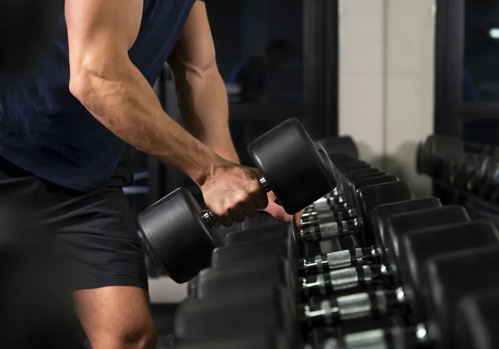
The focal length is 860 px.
**Question:** Which is greater in size, the dumbbell @ (332, 260) or the knurled grip @ (353, 306)?
**Answer:** dumbbell

**Question:** Planning a pinch grasp: is the knurled grip @ (353, 306) narrower than the 6.7 cm finger gap? (yes/no)
**Answer:** yes

**Question:** How much length does the black rubber dumbbell @ (363, 273) have, in cm? Just the number.
**Answer:** 36.9

**Question:** For this image, determine the depth of the dumbbell @ (332, 260). (in cm) Just the number.
**Answer:** 119.0

**Question:** depth of the knurled grip @ (353, 306)
(in cm) Just the number.
**Answer:** 102.3

